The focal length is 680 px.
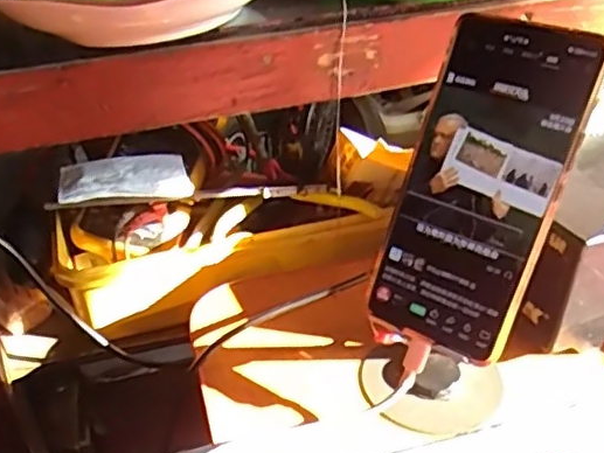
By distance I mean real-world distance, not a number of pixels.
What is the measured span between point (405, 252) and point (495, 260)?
4.8 cm

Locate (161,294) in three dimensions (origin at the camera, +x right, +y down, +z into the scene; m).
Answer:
(-0.110, 0.054, 0.522)

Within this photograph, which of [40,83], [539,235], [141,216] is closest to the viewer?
[539,235]

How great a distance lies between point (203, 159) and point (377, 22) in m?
0.219

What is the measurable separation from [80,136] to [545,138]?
0.264 m

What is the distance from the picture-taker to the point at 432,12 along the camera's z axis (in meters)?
0.438

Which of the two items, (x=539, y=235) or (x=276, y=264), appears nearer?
(x=539, y=235)

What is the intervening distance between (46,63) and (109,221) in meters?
0.182

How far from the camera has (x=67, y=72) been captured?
1.272 ft

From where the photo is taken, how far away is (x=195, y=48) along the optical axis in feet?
1.327

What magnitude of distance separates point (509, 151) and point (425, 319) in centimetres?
9.6

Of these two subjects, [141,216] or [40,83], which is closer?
[40,83]

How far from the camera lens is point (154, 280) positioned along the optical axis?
511 mm

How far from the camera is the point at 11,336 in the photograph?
0.532 meters

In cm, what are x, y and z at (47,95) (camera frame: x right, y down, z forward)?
(-14.8, -7.6, 38.7)

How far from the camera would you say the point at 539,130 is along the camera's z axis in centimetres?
32.9

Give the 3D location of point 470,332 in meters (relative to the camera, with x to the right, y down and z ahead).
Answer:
(0.085, 0.054, 0.349)

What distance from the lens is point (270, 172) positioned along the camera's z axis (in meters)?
0.638

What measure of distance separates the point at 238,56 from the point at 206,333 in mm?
181

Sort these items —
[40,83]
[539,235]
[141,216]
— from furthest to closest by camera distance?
[141,216]
[40,83]
[539,235]

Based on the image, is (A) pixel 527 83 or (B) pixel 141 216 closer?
(A) pixel 527 83

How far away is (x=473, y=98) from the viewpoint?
0.347 metres

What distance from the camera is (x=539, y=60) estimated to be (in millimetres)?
330
